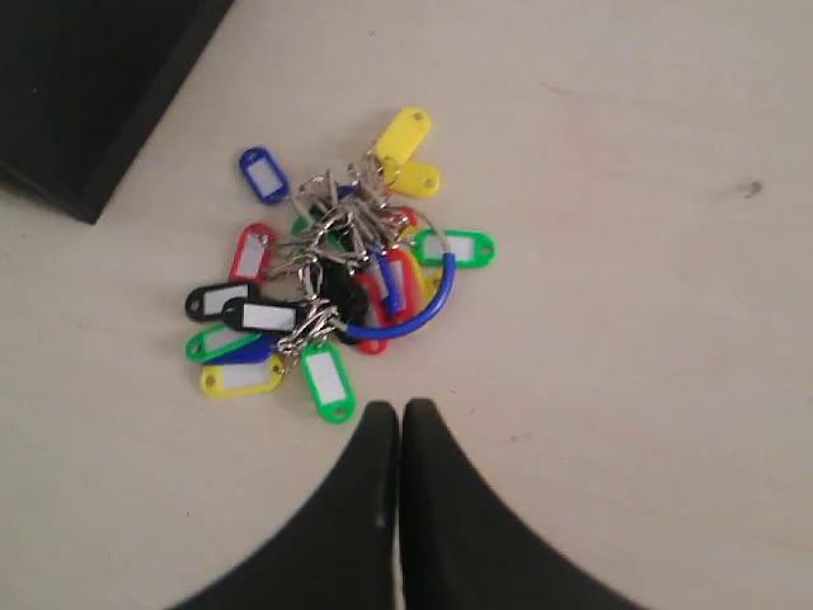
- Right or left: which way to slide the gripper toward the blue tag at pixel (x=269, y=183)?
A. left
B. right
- A. left
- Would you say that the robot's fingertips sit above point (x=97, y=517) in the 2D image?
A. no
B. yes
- B. yes
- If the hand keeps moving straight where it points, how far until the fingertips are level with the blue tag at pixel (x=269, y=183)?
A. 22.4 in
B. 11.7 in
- B. 11.7 in
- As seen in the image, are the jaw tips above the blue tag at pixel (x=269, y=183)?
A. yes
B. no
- B. no
